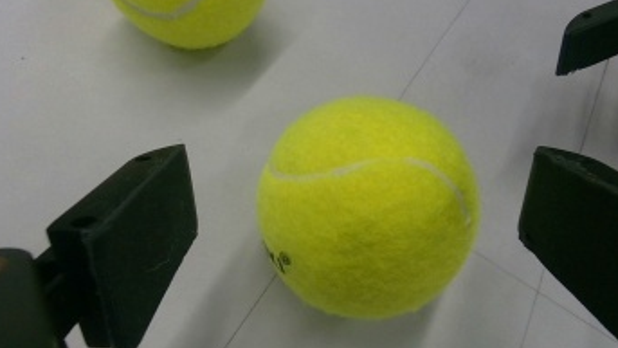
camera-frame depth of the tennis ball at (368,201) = 4 in
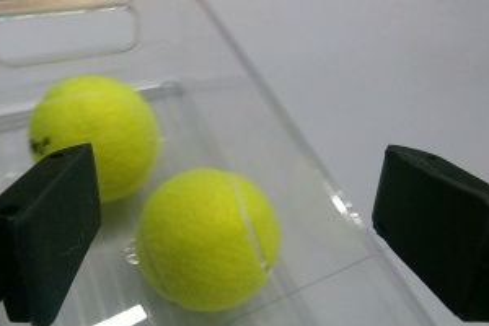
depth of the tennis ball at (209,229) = 6 in
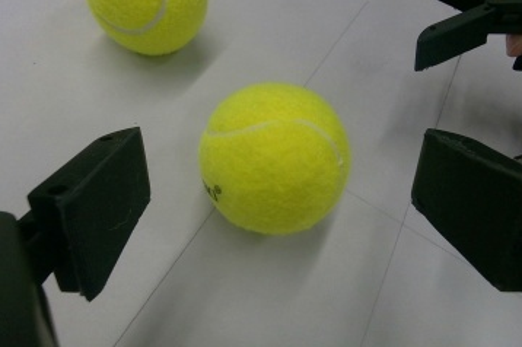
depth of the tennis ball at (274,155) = 4 in
